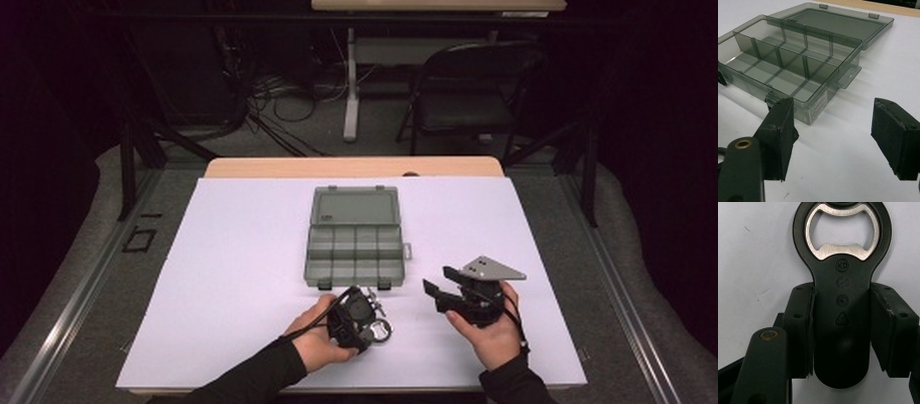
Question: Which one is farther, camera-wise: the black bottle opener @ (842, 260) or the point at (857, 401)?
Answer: the point at (857, 401)

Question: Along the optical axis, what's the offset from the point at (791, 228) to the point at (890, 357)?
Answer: around -1.3 inches

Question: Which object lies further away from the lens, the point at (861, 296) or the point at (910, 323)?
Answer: the point at (861, 296)

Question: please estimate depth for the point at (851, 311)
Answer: around 3.7 inches

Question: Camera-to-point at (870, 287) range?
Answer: around 3.7 inches

